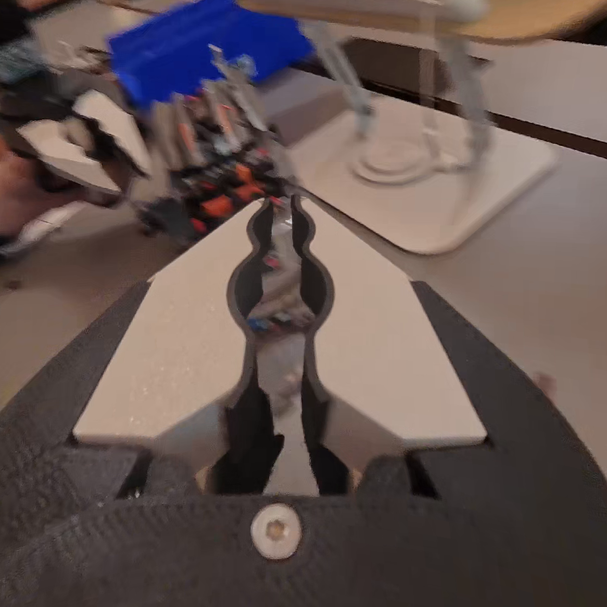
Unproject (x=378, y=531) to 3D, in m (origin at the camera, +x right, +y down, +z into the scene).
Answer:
(0.009, 0.026, 0.055)

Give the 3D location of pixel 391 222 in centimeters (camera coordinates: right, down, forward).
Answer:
(7.3, -7.0, 34.8)

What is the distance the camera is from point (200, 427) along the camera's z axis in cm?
6.9

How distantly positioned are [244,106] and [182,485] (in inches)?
15.17

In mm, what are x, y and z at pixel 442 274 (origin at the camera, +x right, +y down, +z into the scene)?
(100, -24, 310)

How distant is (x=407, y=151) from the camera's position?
0.387m

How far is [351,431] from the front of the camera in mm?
73

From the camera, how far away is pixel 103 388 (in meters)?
0.072

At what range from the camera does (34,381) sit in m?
0.072

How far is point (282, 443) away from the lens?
26.5 cm

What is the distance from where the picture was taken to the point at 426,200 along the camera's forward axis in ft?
1.161

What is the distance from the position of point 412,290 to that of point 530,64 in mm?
499

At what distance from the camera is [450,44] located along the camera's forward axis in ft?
0.815

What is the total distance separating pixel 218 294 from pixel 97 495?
43 millimetres

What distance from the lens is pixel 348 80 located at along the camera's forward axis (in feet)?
1.294
